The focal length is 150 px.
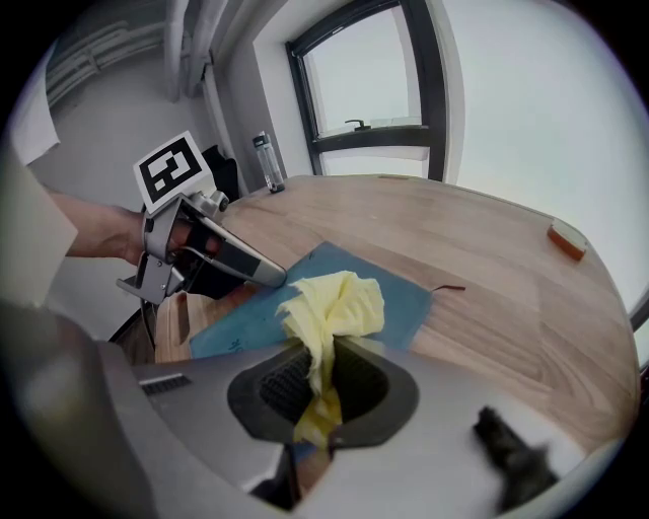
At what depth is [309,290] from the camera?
4.10 inches

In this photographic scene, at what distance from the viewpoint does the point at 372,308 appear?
0.351 ft

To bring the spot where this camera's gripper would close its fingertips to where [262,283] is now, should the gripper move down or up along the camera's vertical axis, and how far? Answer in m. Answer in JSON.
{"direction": "up", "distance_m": 0.027}

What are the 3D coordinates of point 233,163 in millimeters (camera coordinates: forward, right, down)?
(1091, -806, -828)

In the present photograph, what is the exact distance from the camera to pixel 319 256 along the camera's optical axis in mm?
197

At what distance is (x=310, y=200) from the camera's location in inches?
16.98

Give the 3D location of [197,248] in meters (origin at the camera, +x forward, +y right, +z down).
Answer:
(0.121, -0.124, -0.009)

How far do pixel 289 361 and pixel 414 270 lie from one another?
6.20 inches

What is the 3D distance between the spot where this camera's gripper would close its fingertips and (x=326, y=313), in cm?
1.8

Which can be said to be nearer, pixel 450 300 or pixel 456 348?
pixel 456 348

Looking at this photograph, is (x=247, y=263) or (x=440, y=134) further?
(x=440, y=134)

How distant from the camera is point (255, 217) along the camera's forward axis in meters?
0.42

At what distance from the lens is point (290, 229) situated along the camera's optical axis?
1.000 feet

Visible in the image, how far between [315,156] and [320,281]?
4.291 ft

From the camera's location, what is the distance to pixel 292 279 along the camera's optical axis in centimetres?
17.7

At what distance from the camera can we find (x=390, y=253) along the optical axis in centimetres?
19.1

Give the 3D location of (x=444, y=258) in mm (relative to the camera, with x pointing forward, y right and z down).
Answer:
(163, 147, 0)

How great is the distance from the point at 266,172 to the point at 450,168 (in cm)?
87.9

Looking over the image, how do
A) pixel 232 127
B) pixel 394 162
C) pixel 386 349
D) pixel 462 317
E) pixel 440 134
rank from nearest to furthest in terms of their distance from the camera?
1. pixel 386 349
2. pixel 462 317
3. pixel 440 134
4. pixel 394 162
5. pixel 232 127

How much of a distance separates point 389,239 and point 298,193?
0.43 m

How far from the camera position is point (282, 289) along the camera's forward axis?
16.9 centimetres

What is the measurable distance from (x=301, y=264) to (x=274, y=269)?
0.139 ft

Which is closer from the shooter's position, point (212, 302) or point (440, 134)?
point (212, 302)

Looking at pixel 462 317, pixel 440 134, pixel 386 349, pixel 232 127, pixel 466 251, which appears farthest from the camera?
pixel 232 127

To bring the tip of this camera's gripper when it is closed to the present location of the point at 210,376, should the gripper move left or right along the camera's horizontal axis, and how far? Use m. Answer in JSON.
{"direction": "left", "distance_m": 0.039}

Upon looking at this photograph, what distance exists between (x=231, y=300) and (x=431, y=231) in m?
0.31

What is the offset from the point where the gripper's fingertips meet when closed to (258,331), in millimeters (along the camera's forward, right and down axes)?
(25, -58, 17)
